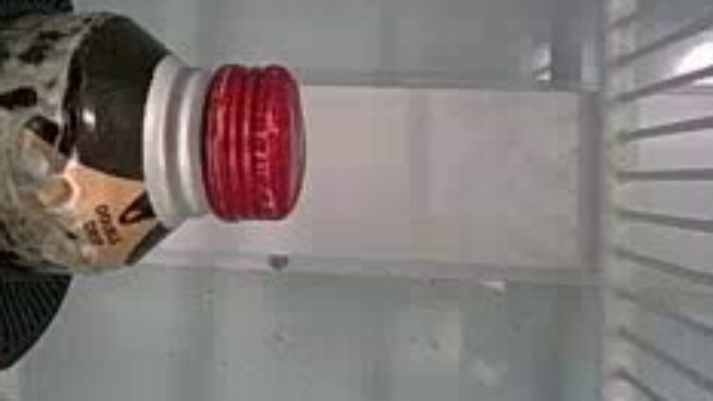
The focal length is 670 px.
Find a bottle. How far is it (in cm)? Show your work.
Pixel: (19, 142)
Edge pixels: (17, 19), (25, 264)
Apparent size = √((25 − 17)² + (264 − 19)²) = 245 px
Actual size ≈ 5.5 cm
Depth = focal length × actual size ÷ apparent size = 670 × 5.5 ÷ 245 = 15.0 cm
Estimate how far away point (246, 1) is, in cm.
33.6
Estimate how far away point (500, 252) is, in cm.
30.7
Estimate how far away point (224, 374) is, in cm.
32.4
